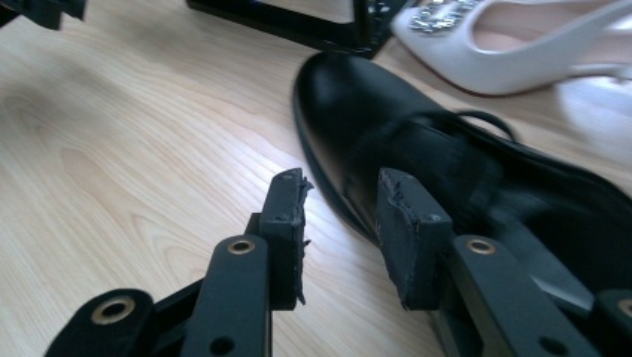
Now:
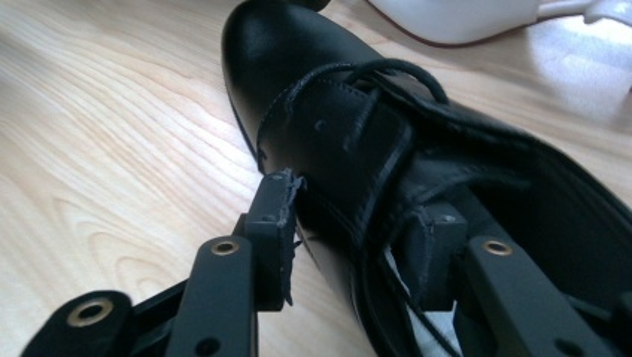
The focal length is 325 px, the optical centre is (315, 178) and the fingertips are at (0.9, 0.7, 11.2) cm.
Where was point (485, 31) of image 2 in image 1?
[521, 85]
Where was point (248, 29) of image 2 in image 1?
[319, 76]
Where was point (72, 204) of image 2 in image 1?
[148, 220]
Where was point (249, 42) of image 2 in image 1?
[323, 87]
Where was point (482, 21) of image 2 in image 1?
[520, 77]
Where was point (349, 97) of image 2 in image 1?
[438, 137]
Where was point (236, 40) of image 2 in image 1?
[309, 85]
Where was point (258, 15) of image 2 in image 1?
[327, 66]
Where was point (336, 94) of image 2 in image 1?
[425, 135]
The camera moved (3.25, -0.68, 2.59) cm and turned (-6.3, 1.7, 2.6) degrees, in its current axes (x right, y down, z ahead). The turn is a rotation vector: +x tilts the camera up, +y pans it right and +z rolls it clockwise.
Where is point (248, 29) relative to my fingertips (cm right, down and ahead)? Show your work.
In image 1: (319, 76)
Lens distortion: small
With the camera's turn undone = (319, 76) rotated by (6.3, -1.7, -2.6) degrees = (304, 35)
Shift in x = 304 - 248 = 56 px
Pixels from centre = 304 - 315 = -11 px
Depth = (focal length * move right - pixels from centre * move ahead) / shift = (325 * 3.25 - (-11) * 2.59) / 56 = (1056.25 - (-28.49)) / 56 = 1084.74 / 56 = 19.4 cm
Right of the camera = (x - centre x) * depth / focal length = (248 - 315) * 19.4 / 325 = -4.0 cm
Down from the camera = (y - centre y) * depth / focal length = (29 - 178) * 19.4 / 325 = -8.9 cm
From the fingertips = (right, down, depth) - fingertips = (-4.0, -8.9, 19.4) - (0.9, 0.7, 11.2) = (-4.9, -9.6, 8.2) cm
Would the fingertips close on that exact spot? no
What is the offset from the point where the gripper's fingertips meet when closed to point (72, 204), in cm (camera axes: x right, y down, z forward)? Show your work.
In image 1: (148, 220)
Lens distortion: small
With the camera's turn undone = (148, 220) rotated by (6.3, -1.7, -2.6) degrees = (139, 192)
Shift in x = 139 - 72 = 67 px
Pixels from centre = 139 - 315 = -176 px
Depth = (focal length * move right - pixels from centre * move ahead) / shift = (325 * 3.25 - (-176) * 2.59) / 67 = (1056.25 - (-455.84)) / 67 = 1512.09 / 67 = 22.6 cm
Right of the camera: about -17.1 cm
Down from the camera: about 1.9 cm
From the fingertips = (right, down, depth) - fingertips = (-17.1, 1.9, 22.6) - (0.9, 0.7, 11.2) = (-18.0, 1.2, 11.4) cm
Would the fingertips close on that exact spot? no
